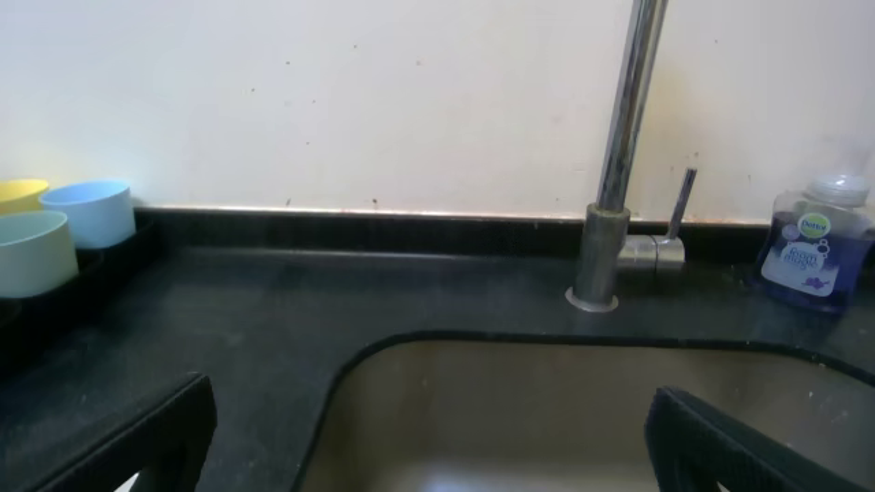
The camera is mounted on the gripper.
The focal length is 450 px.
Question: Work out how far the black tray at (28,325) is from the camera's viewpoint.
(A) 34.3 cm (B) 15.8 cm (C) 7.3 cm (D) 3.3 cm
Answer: (A)

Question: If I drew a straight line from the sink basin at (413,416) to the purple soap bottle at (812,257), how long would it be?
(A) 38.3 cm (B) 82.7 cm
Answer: (A)

